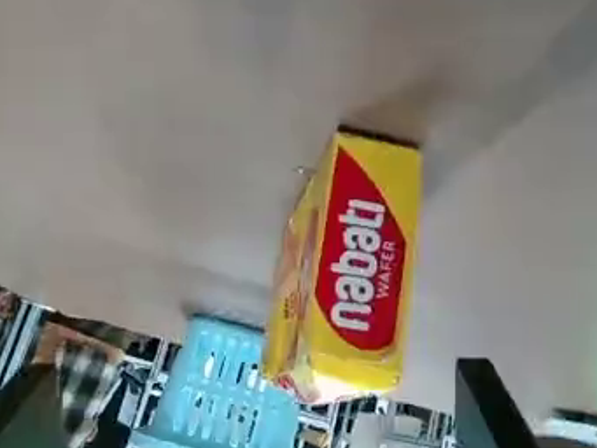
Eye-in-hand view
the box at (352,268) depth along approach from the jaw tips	3.6 in
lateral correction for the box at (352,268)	right 1.1 in
